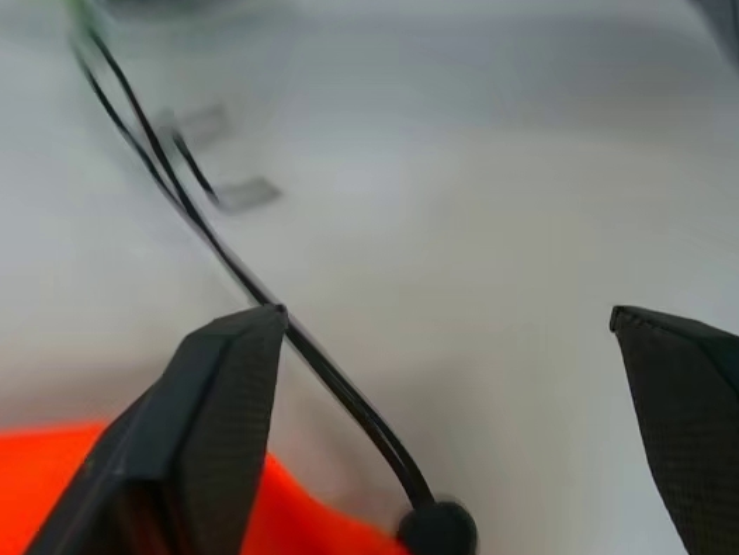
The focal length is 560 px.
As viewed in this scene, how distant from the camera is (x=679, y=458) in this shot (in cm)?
7.6

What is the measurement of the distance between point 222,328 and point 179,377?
0.045 ft

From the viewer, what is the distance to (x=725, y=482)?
0.216 feet

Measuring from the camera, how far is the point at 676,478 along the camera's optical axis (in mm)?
78

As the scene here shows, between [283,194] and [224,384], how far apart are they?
0.387ft

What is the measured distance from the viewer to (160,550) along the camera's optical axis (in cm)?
6.2

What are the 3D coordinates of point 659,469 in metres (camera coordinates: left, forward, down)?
(-0.046, 0.084, 0.030)

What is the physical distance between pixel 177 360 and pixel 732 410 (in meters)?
0.070

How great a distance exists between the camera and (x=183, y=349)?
7.6 cm

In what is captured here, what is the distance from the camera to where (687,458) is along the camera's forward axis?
7.4 cm

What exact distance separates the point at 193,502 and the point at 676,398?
67 mm

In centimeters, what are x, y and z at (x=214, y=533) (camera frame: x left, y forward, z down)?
(1.9, 6.9, 3.2)

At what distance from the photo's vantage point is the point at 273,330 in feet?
0.312

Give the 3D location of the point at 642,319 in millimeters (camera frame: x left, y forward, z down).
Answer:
(-47, 93, 7)

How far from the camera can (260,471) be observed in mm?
90

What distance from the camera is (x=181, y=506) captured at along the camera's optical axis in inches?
2.43
